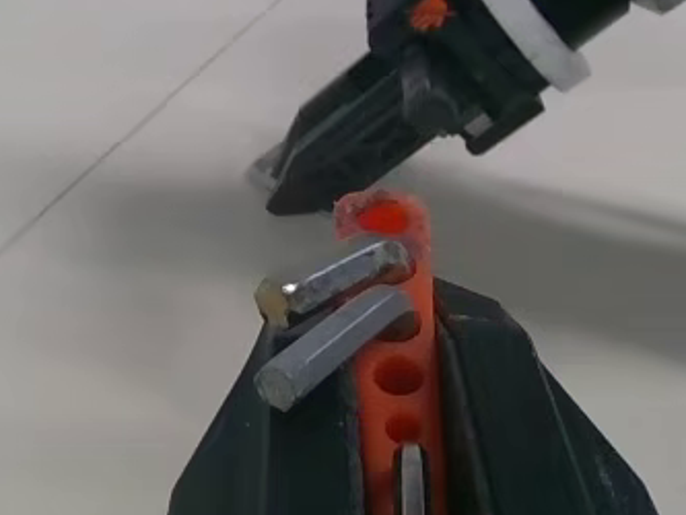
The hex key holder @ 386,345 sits 0.078 m from the camera.
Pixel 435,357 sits 0.078 m from the camera.
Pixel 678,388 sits 0.236 m from the camera.
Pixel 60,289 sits 0.264 m from the camera.
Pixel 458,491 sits 0.067 m from the camera.
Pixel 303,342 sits 0.070 m from the camera.
